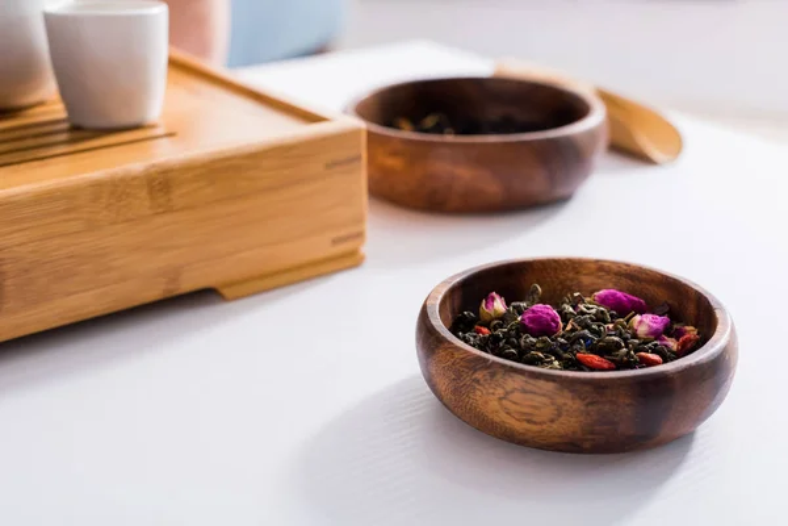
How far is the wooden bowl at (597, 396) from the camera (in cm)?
71.3
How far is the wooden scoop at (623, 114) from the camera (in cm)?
107.6
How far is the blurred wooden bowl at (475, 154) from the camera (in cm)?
95.4
